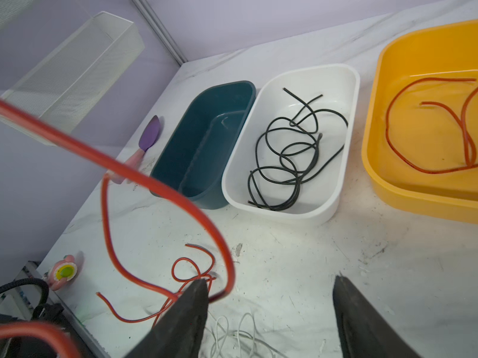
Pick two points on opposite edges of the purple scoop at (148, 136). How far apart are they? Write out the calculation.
Physical size ≈ 9.1 cm
Opposite edges: (142, 149), (158, 119)
Size in pixels = √((158 − 142)² + (149 − 119)²) = 34 px
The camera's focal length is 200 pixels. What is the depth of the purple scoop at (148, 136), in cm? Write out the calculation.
Depth = focal length × physical size / size in pixels = 200 × 9.1 / 34 = 53.5 cm
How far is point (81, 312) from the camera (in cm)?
35.2
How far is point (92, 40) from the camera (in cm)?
53.4
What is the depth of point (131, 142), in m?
0.60
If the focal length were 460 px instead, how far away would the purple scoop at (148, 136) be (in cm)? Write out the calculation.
Depth = focal length × physical size / size in pixels = 460 × 9.1 / 34 = 123.1 cm
